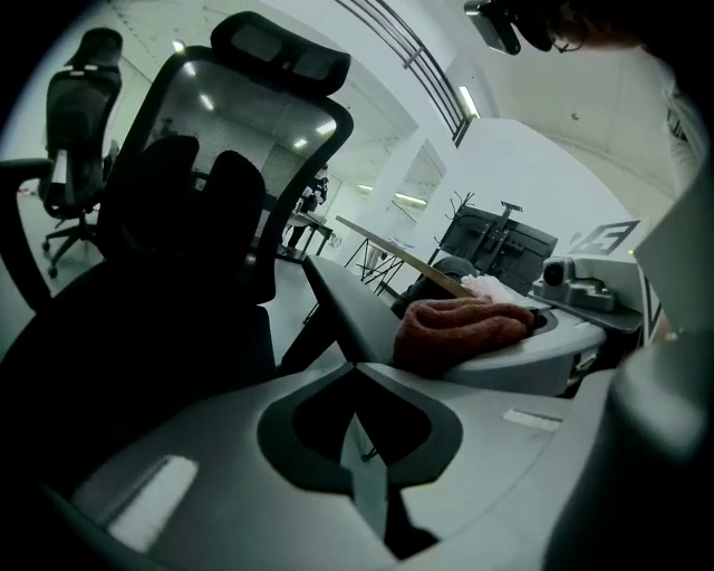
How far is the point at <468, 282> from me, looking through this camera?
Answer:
0.68 m.
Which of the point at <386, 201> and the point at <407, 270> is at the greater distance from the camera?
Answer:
The point at <407, 270>.
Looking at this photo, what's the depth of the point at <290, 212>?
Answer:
0.35 m.
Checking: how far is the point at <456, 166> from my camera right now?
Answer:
2.21 m.
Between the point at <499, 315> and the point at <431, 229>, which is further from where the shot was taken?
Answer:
The point at <431, 229>.
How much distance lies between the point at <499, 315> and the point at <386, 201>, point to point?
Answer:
2.36 m.
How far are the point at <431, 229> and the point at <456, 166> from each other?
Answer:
1.20 m.
